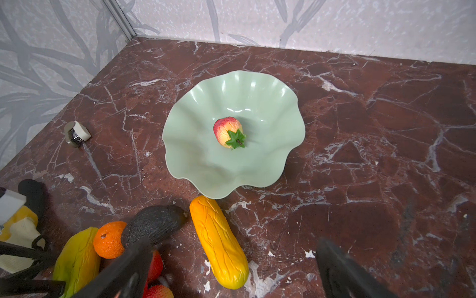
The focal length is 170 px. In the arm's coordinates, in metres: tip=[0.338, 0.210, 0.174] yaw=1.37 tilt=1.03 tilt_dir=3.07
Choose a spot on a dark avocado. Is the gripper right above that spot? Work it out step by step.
Dark avocado: at (157, 220)
Going straight down, the gripper lands at: (255, 254)
Gap right in the image ~ -0.129 m
Gap up in the image ~ 0.039 m
Image right, in the arm's axes = (cos(yaw), sin(yaw)) = (cos(1.37), sin(1.37)) = (0.199, 0.980)
Image up, in the arm's axes = (-sin(yaw), cos(yaw)) = (-0.980, 0.199)
Move = gap right * image right + gap up * image up = -0.129 * (0.199, 0.980) + 0.039 * (-0.980, 0.199) = (-0.064, -0.119) m
New position = tip + move = (0.338, 0.210) + (-0.064, -0.119) = (0.274, 0.091) m
Length of the move = sqrt((-0.064)**2 + (-0.119)**2) = 0.135 m
Lined up (within 0.02 m)? 0.135 >= 0.02, so no
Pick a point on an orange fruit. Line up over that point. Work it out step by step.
Orange fruit: at (106, 242)
Going straight down, the gripper lands at: (255, 254)
Gap right in the image ~ -0.210 m
Gap up in the image ~ 0.016 m
Image right, in the arm's axes = (cos(yaw), sin(yaw)) = (cos(1.37), sin(1.37)) = (0.199, 0.980)
Image up, in the arm's axes = (-sin(yaw), cos(yaw)) = (-0.980, 0.199)
Move = gap right * image right + gap up * image up = -0.210 * (0.199, 0.980) + 0.016 * (-0.980, 0.199) = (-0.057, -0.203) m
New position = tip + move = (0.338, 0.210) + (-0.057, -0.203) = (0.281, 0.007) m
Length of the move = sqrt((-0.057)**2 + (-0.203)**2) = 0.211 m
Lined up to begin with (within 0.02 m)? 0.211 >= 0.02, so no
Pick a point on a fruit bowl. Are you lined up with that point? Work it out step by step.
Fruit bowl: at (250, 96)
Going straight down, the gripper lands at: (255, 254)
Gap right in the image ~ 0.015 m (measured parallel to the ground, though from here the point appears left of the landing spot)
Gap up in the image ~ 0.244 m
Image right, in the arm's axes = (cos(yaw), sin(yaw)) = (cos(1.37), sin(1.37)) = (0.199, 0.980)
Image up, in the arm's axes = (-sin(yaw), cos(yaw)) = (-0.980, 0.199)
Move = gap right * image right + gap up * image up = 0.015 * (0.199, 0.980) + 0.244 * (-0.980, 0.199) = (-0.236, 0.063) m
New position = tip + move = (0.338, 0.210) + (-0.236, 0.063) = (0.102, 0.273) m
Length of the move = sqrt((-0.236)**2 + 0.063**2) = 0.244 m
Lined up (within 0.02 m)? 0.244 >= 0.02, so no
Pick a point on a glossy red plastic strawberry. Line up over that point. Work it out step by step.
Glossy red plastic strawberry: at (227, 127)
Going straight down, the gripper lands at: (255, 254)
Gap right in the image ~ -0.027 m
Gap up in the image ~ 0.170 m
Image right, in the arm's axes = (cos(yaw), sin(yaw)) = (cos(1.37), sin(1.37)) = (0.199, 0.980)
Image up, in the arm's axes = (-sin(yaw), cos(yaw)) = (-0.980, 0.199)
Move = gap right * image right + gap up * image up = -0.027 * (0.199, 0.980) + 0.170 * (-0.980, 0.199) = (-0.172, 0.007) m
New position = tip + move = (0.338, 0.210) + (-0.172, 0.007) = (0.166, 0.217) m
Length of the move = sqrt((-0.172)**2 + 0.007**2) = 0.172 m
Lined up to begin with (within 0.02 m)? 0.172 >= 0.02, so no
